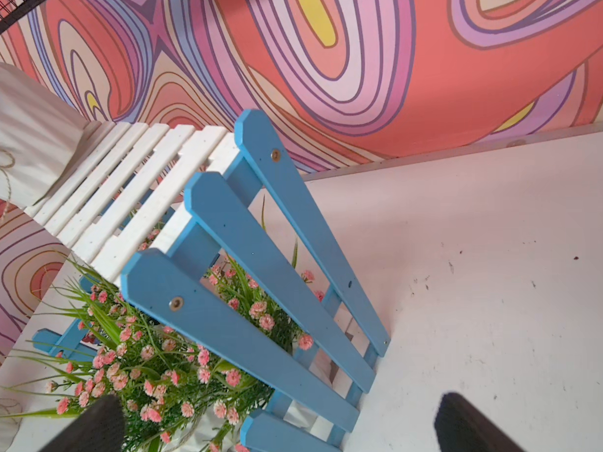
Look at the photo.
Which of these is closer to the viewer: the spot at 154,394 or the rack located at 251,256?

rack located at 251,256

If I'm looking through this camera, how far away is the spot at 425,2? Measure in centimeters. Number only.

37.7

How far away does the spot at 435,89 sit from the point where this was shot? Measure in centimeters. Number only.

44.5

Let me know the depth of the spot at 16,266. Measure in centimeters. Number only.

71.7

